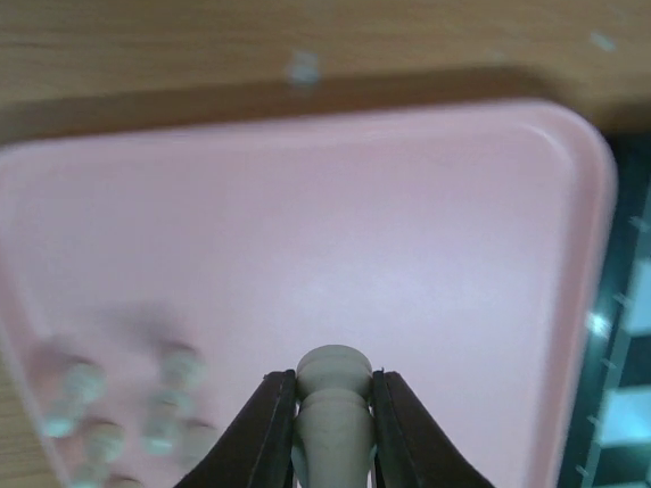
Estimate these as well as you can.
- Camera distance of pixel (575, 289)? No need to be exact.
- 17 centimeters
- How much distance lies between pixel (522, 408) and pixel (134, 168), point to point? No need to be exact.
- 20 centimeters
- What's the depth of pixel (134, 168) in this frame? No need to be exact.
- 15 centimeters
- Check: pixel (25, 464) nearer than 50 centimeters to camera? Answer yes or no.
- Yes
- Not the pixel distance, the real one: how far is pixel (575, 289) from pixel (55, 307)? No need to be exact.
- 20 centimeters
